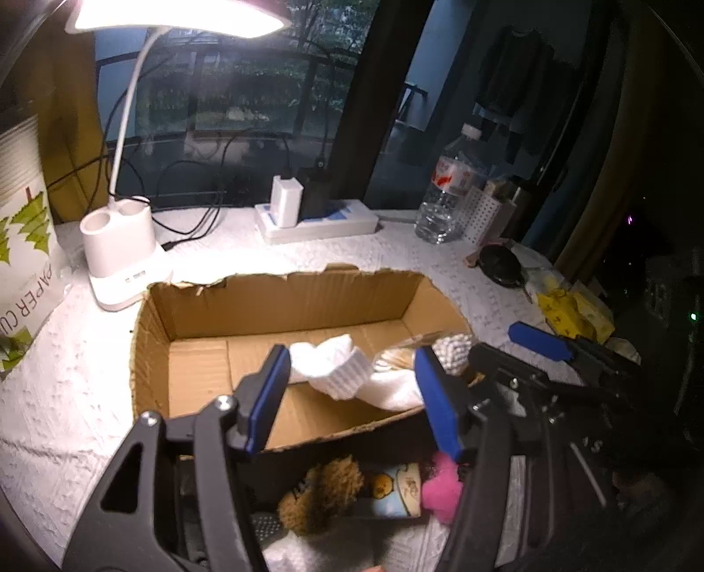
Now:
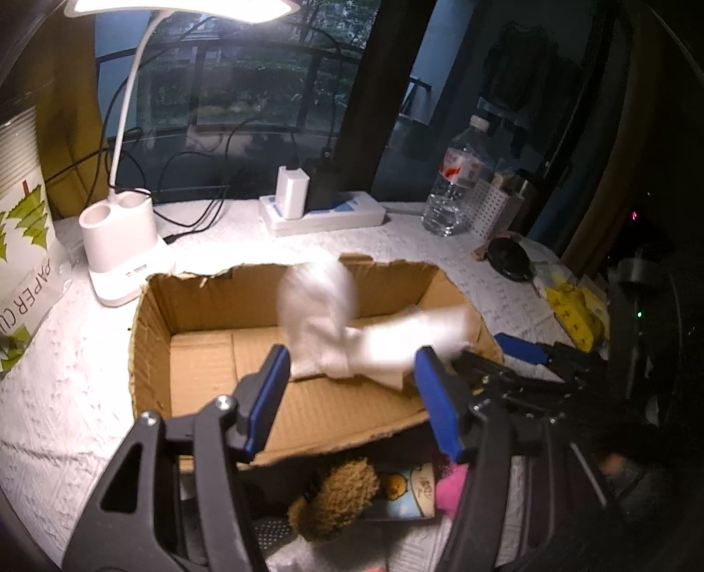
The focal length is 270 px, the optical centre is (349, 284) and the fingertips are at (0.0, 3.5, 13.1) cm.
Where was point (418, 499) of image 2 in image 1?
[404, 499]
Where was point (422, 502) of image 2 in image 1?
[408, 501]
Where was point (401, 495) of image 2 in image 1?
[387, 494]
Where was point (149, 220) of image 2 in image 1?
[148, 227]
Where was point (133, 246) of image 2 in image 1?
[132, 253]
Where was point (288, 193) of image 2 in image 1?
[282, 202]
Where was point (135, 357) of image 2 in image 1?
[136, 358]
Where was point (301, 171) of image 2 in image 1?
[294, 181]
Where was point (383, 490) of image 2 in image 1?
[369, 489]
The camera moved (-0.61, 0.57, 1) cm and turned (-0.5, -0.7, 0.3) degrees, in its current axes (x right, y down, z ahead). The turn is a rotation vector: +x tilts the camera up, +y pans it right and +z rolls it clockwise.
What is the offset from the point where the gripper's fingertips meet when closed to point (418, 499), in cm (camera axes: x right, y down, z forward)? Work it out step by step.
In image 1: (404, 499)
Lens distortion: too large to triangulate
Depth by eye ≈ 13.4 cm
Right of the camera ≈ 4.6 cm
Down from the camera ≈ 14.5 cm
From the fingertips = (right, down, depth) - fingertips = (4.6, 14.5, 13.4) - (0.0, 3.5, 13.1) = (4.6, 11.0, 0.3) cm
Would closing now pinch that exact spot? no
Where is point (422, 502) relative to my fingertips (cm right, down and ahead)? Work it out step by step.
In image 1: (408, 501)
Lens distortion: too large to triangulate
Depth by eye ≈ 13.3 cm
Right of the camera ≈ 4.9 cm
Down from the camera ≈ 14.8 cm
From the fingertips = (right, down, depth) - fingertips = (4.9, 14.8, 13.3) - (0.0, 3.5, 13.1) = (4.9, 11.3, 0.2) cm
Would closing now pinch that exact spot? no
